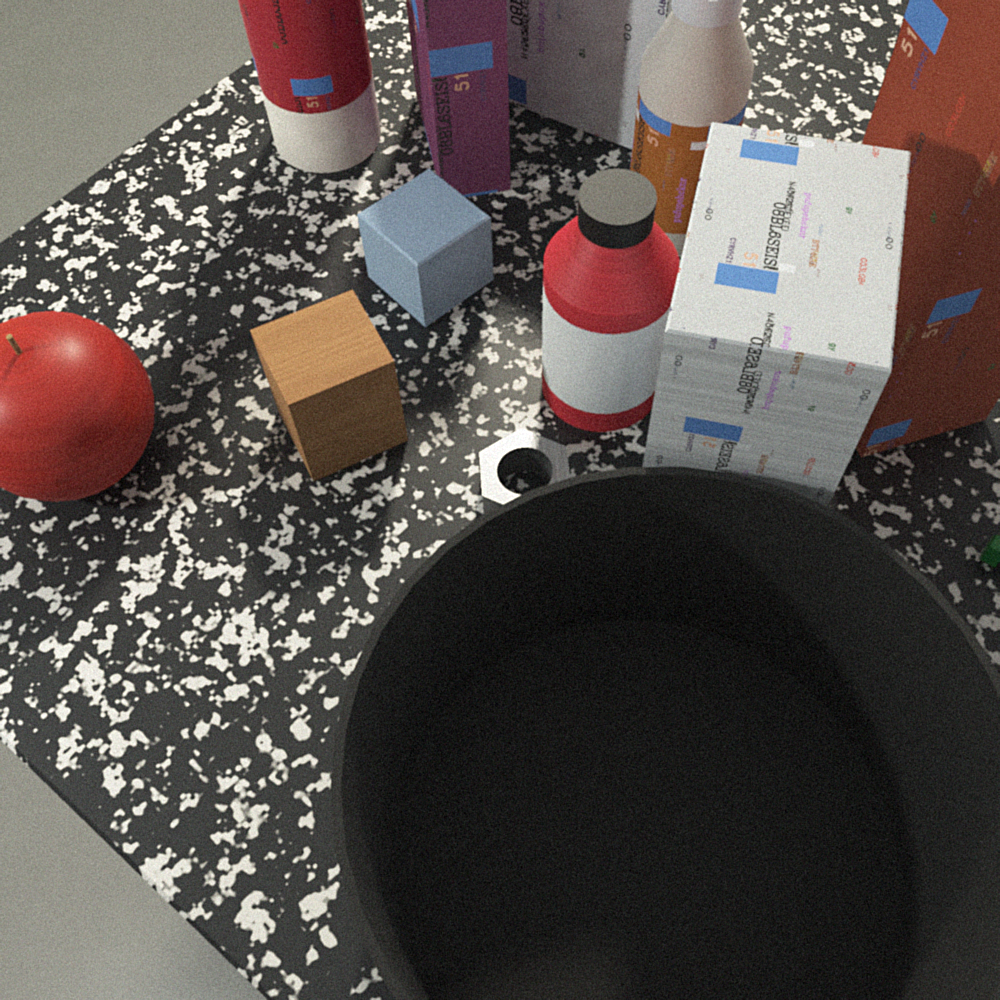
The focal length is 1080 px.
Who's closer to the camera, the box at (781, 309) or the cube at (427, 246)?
The box
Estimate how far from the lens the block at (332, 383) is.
Roughly 0.449m
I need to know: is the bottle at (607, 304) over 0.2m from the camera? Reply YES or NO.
YES
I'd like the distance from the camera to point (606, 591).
Roughly 0.430m
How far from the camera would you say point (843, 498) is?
Roughly 0.485m
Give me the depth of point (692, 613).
Roughly 0.441m
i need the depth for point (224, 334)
Roughly 0.541m
